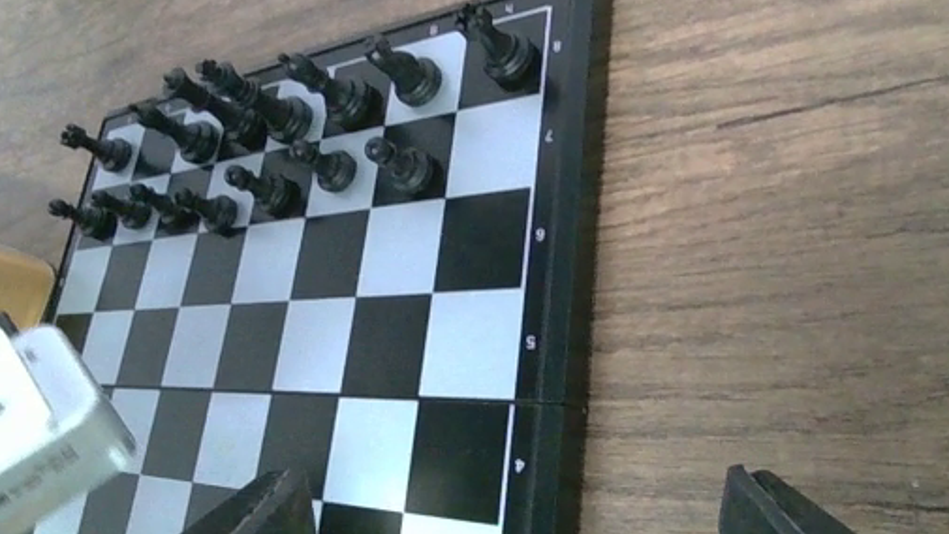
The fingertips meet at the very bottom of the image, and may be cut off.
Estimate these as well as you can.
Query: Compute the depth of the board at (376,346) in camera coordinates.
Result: 23.3 cm.
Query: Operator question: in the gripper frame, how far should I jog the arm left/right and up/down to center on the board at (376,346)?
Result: 4.4 cm left and 5.4 cm down.
